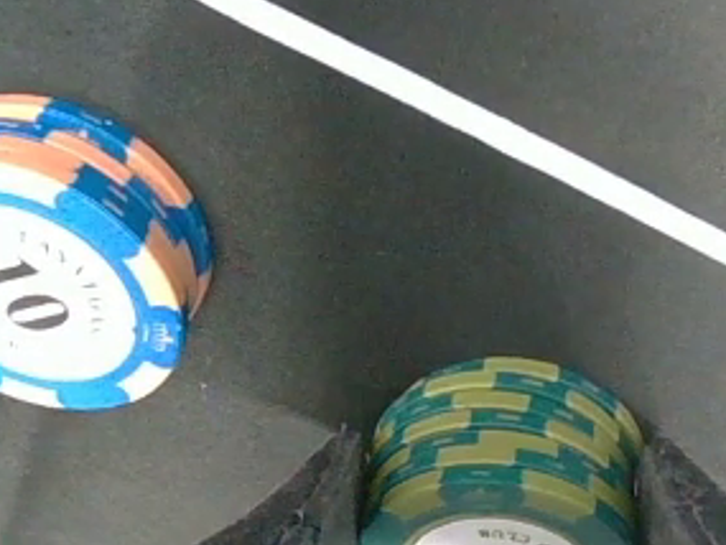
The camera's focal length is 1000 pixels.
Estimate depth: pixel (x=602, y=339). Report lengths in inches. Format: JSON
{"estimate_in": 5.3}
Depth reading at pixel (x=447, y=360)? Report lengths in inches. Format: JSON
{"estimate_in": 5.6}
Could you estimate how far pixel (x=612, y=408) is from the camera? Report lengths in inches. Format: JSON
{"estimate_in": 5.4}
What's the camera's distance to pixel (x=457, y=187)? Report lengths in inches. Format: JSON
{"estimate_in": 4.9}
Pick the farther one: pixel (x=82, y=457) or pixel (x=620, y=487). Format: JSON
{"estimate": "pixel (x=82, y=457)"}
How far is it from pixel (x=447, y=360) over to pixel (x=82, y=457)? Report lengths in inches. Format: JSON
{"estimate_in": 2.7}
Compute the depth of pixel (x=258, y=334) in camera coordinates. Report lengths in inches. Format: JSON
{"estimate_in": 5.8}
